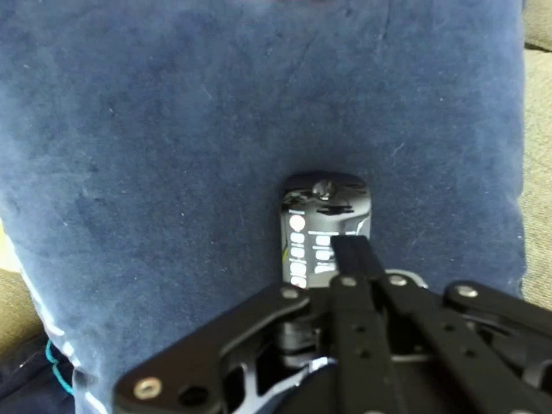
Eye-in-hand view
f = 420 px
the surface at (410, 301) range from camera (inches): 4.6
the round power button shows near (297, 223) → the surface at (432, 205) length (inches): 4.1
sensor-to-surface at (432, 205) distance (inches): 10.6
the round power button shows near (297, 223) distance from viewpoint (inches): 8.6
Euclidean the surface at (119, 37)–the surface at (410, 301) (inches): 7.7
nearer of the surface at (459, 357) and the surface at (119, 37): surface at (459, 357)
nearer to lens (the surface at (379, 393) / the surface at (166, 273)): surface at (379, 393)
